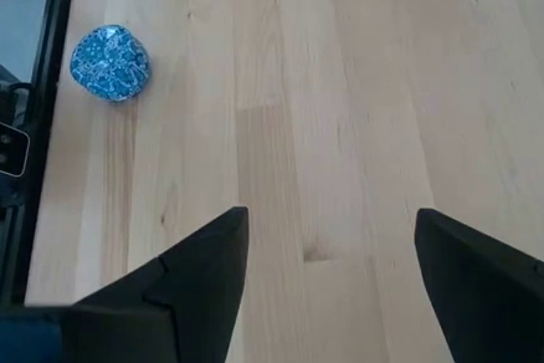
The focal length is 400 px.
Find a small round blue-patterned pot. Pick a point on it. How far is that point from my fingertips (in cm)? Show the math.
Where the fingertips would meet: pixel (337, 225), depth ~ 10.9 cm
Small round blue-patterned pot: pixel (108, 66), depth ~ 33.4 cm
Forward = object depth - fingertip depth = 33.4 - 10.9 = 22.5 cm
Right of the fingertips ~ -16.9 cm
Down from the fingertips ~ -9.4 cm
Straight-line distance = sqrt(forward**2 + right**2 + down**2) = sqrt(22.5**2 + (-16.9)**2 + (-9.4)**2) = 29.7 cm
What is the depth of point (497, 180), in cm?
27.1
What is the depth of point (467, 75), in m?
0.302
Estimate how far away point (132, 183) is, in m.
0.338
